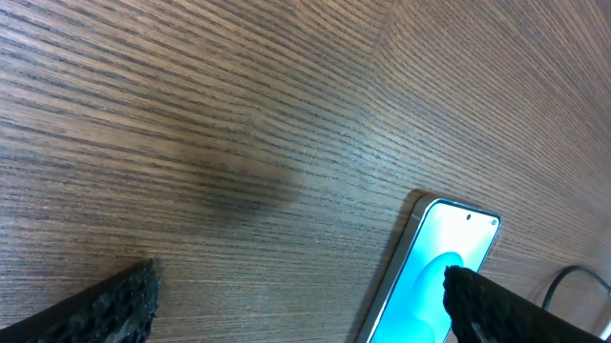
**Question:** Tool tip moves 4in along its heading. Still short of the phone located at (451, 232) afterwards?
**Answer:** no

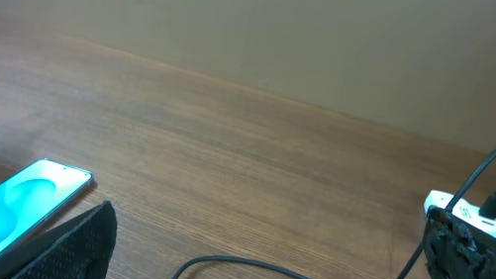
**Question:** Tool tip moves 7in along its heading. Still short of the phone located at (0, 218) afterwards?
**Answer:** no

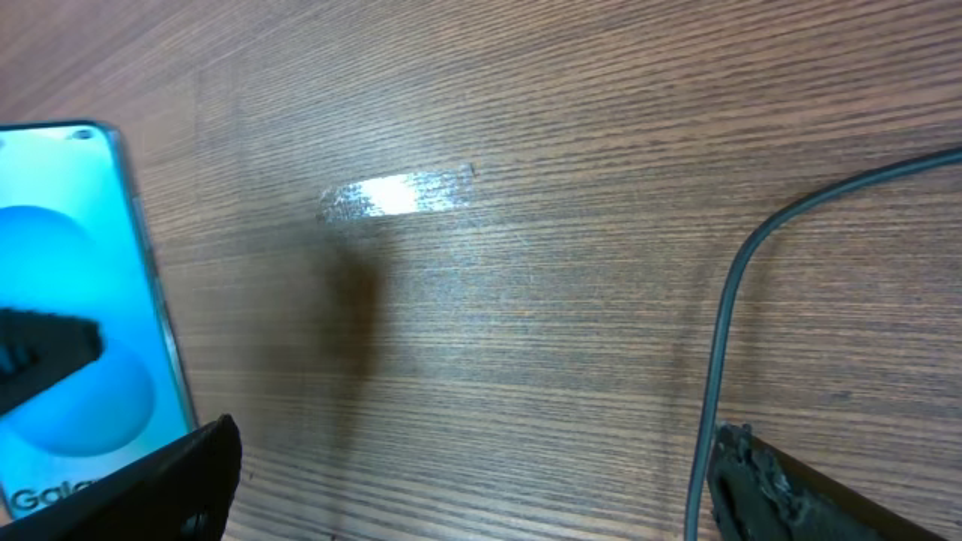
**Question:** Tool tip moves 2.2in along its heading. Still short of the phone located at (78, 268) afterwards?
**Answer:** yes

